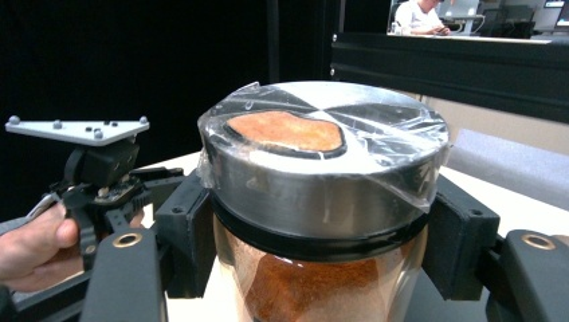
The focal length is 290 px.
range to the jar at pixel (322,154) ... 59 mm
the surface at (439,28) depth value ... 2853 mm
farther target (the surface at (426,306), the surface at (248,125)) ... the surface at (426,306)
